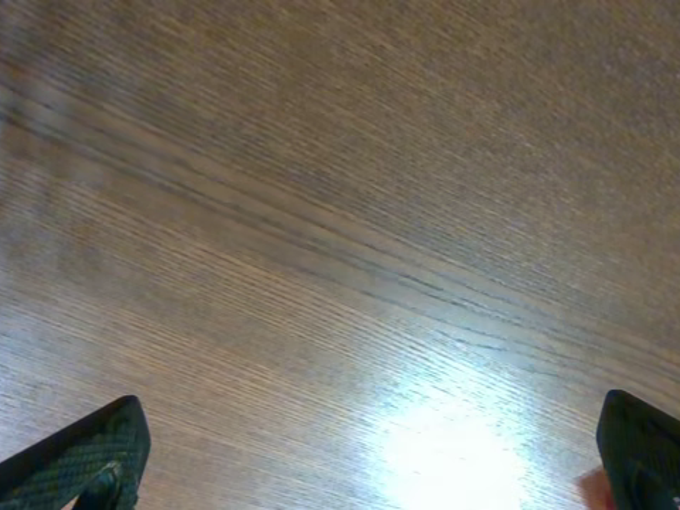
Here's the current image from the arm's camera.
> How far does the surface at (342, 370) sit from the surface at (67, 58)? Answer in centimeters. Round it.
17
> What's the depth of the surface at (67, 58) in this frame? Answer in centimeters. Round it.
17
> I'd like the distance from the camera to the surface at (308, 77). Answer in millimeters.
174
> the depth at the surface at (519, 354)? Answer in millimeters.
219
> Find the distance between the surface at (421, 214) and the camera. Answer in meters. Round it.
0.19
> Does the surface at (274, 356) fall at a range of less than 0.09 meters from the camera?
no
